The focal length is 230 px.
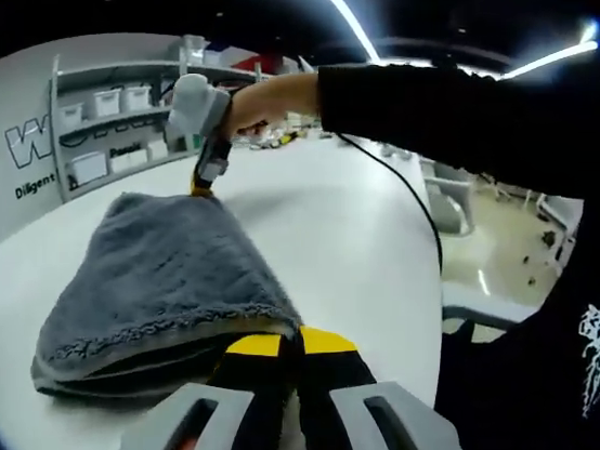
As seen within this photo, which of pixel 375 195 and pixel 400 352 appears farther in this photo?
pixel 375 195

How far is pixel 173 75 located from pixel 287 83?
3288 millimetres

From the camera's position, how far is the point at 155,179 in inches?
26.30

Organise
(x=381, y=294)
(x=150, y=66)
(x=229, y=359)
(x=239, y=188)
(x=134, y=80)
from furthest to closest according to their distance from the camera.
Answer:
(x=134, y=80) > (x=150, y=66) > (x=239, y=188) > (x=381, y=294) > (x=229, y=359)

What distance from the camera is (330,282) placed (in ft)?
0.567

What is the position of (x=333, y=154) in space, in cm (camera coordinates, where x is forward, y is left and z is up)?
(78.2, -11.8, 25.1)

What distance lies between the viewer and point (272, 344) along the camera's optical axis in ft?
0.296

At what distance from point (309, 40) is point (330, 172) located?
5.144 metres

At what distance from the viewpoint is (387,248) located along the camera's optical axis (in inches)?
8.41

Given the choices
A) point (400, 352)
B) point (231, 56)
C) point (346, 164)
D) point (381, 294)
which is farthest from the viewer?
point (231, 56)

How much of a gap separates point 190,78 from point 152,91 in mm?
3374

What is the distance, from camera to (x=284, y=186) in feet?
1.394

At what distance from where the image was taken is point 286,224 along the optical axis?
10.77 inches

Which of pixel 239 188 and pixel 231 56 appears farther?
pixel 231 56

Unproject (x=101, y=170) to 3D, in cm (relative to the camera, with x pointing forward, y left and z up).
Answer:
(166.4, 204.9, 58.5)

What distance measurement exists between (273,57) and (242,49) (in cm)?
86.2

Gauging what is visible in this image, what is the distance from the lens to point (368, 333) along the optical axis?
0.125 m

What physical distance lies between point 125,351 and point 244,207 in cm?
27.8

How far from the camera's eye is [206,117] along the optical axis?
0.778 feet

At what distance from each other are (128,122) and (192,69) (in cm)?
109.6

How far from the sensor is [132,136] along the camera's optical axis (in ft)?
7.444

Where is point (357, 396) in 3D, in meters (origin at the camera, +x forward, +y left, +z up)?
(0.057, -0.020, -0.055)

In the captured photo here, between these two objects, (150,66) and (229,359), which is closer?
(229,359)
